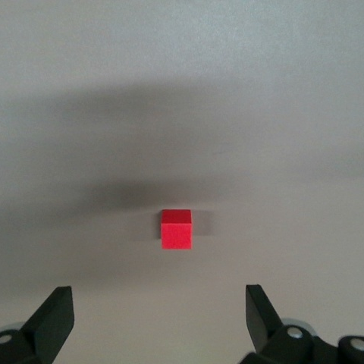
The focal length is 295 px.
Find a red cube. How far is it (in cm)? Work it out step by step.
Position in the image: (176, 230)
Edges: (176, 209), (176, 249)
Span in the image = 249 - 209 = 40 px
Actual span ≈ 4.7 cm
Depth = focal length * actual span / span in the image = 295 * 4.7 / 40 = 34.7 cm
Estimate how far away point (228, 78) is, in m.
0.304
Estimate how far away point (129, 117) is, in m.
0.320
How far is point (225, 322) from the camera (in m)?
0.432
